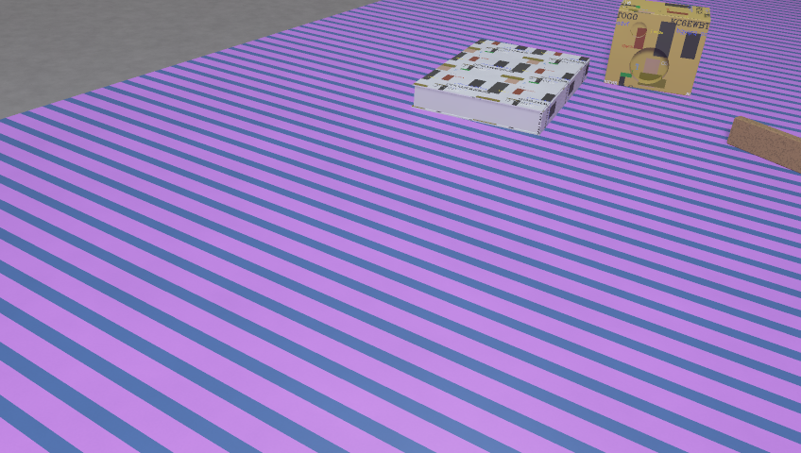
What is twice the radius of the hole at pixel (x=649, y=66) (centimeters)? 3.6 centimeters
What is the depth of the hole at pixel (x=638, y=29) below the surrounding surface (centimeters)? 0.3 centimeters
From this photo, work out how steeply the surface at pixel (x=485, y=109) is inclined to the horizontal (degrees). 90°
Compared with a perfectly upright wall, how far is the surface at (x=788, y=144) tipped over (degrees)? 0°
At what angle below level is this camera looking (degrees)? 31°
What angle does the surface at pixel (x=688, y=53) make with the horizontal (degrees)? 90°
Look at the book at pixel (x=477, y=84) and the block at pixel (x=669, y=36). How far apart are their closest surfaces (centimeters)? 1.8 centimeters
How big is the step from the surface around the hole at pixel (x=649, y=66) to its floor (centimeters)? 1.2 centimeters
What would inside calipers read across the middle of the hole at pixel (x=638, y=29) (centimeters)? 1.5 centimeters
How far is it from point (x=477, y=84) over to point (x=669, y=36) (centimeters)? 19.9 centimeters
